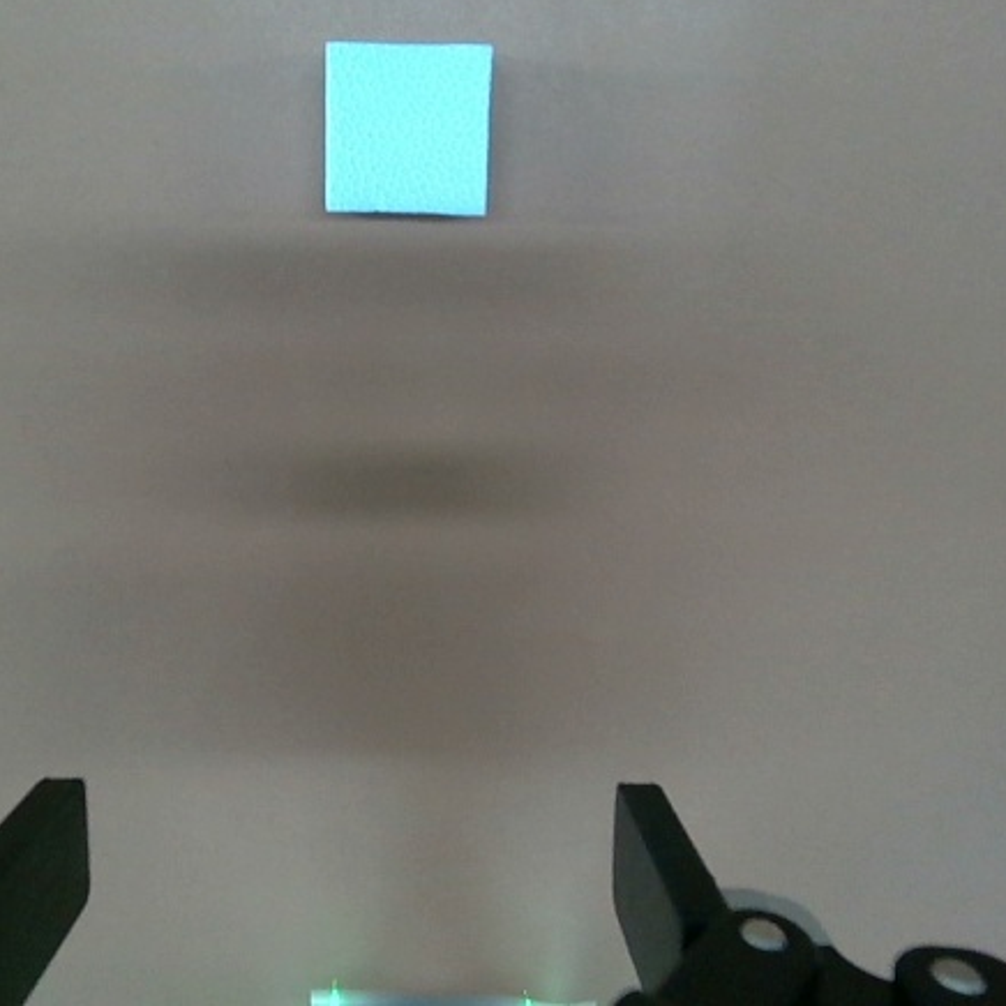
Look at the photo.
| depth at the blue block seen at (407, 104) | 33 centimeters. |
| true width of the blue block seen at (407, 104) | 6 centimeters. |
